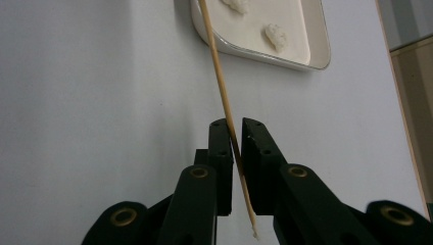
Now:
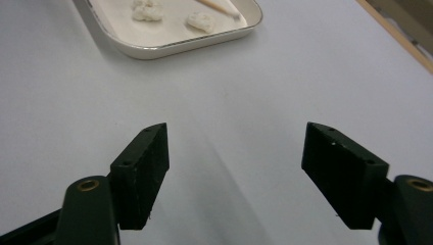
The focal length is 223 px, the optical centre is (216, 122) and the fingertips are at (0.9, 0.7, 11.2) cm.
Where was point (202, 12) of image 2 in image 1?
[282, 29]
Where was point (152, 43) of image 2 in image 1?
[227, 36]
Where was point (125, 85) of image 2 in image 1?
[184, 65]
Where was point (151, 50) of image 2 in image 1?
[225, 44]
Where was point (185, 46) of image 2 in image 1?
[254, 56]
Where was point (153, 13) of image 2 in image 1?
[242, 5]
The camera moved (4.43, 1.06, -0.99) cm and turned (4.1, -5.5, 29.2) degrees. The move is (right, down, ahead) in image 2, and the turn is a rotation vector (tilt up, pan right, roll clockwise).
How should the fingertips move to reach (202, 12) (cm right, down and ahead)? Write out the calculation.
Same point in image 1: (282, 29)
Lens distortion: small
Without the rotation = (282, 29) rotated by (-4.1, 5.5, -29.2) degrees = (252, 20)
Parallax in x = 252 - 202 = 50 px
Pixels from centre = 252 - 216 = 36 px
Depth = (focal length · move right - pixels from centre · move ahead) / parallax = (223 · 4.43 - 36 · (-0.99)) / 50 = (987.89 - (-35.64)) / 50 = 1023.53 / 50 = 20.5 cm
Right of the camera = (x - centre x) · depth / focal length = (202 - 216) · 20.5 / 223 = -1.3 cm
Down from the camera = (y - centre y) · depth / focal length = (12 - 122) · 20.5 / 223 = -10.1 cm
From the fingertips = (right, down, depth) - fingertips = (-1.3, -10.1, 20.5) - (0.9, 0.7, 11.2) = (-2.2, -10.8, 9.3) cm
Is that point where the fingertips would close? no
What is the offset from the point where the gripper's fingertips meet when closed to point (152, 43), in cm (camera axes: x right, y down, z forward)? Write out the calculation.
Same point in image 1: (227, 36)
Lens distortion: small
Without the rotation = (227, 36) rotated by (-4.1, 5.5, -29.2) degrees = (209, 53)
Parallax in x = 209 - 152 = 57 px
Pixels from centre = 209 - 216 = -7 px
Depth = (focal length · move right - pixels from centre · move ahead) / parallax = (223 · 4.43 - (-7) · (-0.99)) / 57 = (987.89 - 6.93) / 57 = 980.96 / 57 = 17.2 cm
Right of the camera = (x - centre x) · depth / focal length = (152 - 216) · 17.2 / 223 = -4.9 cm
Down from the camera = (y - centre y) · depth / focal length = (43 - 122) · 17.2 / 223 = -6.1 cm
From the fingertips = (right, down, depth) - fingertips = (-4.9, -6.1, 17.2) - (0.9, 0.7, 11.2) = (-5.8, -6.8, 6.0) cm
Is that point where the fingertips would close? no
